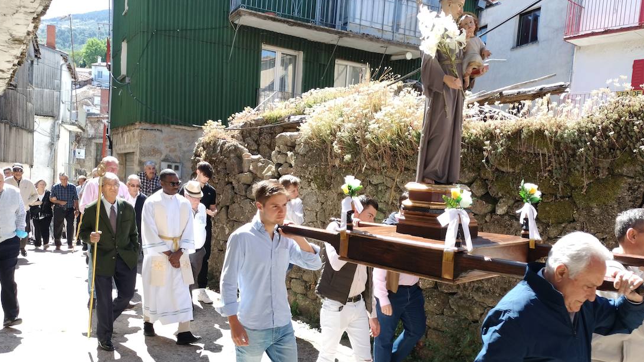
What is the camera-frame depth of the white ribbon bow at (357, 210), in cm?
357.0
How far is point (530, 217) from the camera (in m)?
2.953
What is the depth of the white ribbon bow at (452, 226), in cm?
246.1
